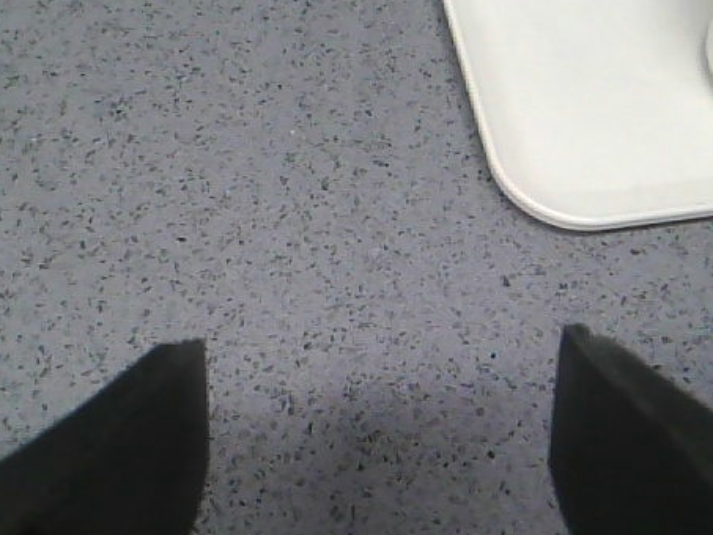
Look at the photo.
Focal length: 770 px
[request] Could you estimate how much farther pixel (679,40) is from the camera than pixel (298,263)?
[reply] 5.0 centimetres
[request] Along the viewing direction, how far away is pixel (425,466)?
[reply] 24.4 centimetres
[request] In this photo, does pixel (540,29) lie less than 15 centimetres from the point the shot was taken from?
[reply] no
